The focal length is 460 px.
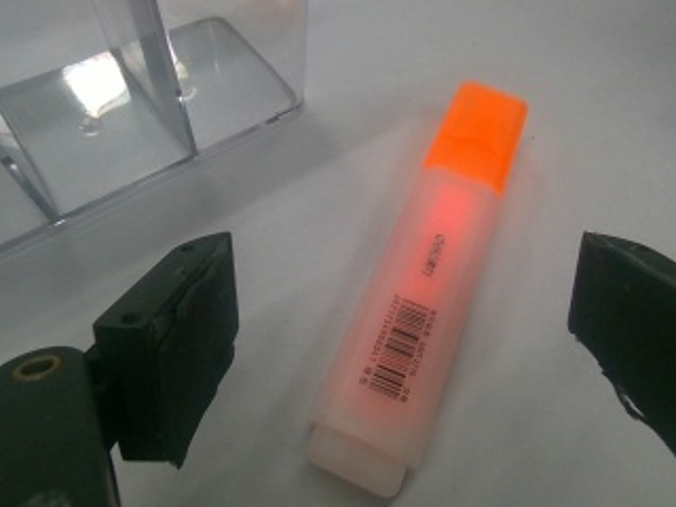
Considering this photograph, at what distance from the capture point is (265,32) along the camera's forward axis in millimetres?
146

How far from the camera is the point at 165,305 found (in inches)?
2.67

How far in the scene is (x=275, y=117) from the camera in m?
0.149

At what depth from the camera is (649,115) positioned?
0.554 ft

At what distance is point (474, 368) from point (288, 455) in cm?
5.0

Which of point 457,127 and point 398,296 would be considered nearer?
point 398,296

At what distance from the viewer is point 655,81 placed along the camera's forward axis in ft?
0.588

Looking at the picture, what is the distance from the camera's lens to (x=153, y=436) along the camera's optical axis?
66mm

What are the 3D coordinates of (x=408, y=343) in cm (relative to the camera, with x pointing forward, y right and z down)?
(10.3, 1.6, 2.0)

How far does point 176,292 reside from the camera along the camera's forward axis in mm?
72

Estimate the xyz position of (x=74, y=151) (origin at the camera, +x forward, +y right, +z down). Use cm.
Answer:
(13.6, -7.7, -3.0)

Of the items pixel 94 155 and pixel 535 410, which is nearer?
pixel 535 410

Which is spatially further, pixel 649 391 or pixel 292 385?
pixel 292 385

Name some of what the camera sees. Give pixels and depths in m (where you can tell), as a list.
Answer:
- orange highlighter (432, 263): 0.113 m
- clear box (121, 117)

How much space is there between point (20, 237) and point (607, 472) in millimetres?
158

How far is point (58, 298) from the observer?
117 mm

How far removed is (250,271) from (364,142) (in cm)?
5.8

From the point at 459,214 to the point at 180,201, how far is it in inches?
3.10
